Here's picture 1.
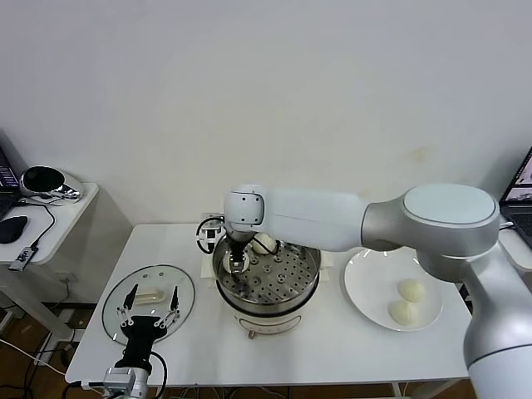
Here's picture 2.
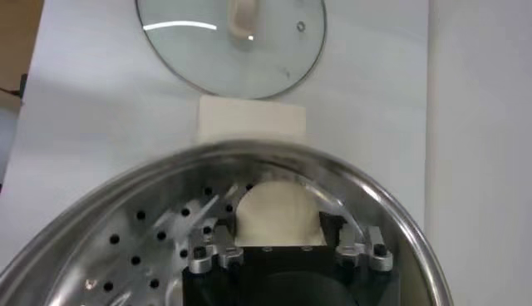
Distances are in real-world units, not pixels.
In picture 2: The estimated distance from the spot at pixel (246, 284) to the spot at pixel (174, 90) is 31.2 centimeters.
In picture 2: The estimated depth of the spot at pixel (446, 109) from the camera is 43.9 centimeters.
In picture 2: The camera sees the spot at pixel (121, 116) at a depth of 35.8 centimeters.
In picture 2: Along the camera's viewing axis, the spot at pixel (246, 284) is 13.4 centimeters out.
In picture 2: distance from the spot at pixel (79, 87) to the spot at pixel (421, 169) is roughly 51.4 centimeters
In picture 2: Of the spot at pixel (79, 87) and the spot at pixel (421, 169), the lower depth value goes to the spot at pixel (79, 87).
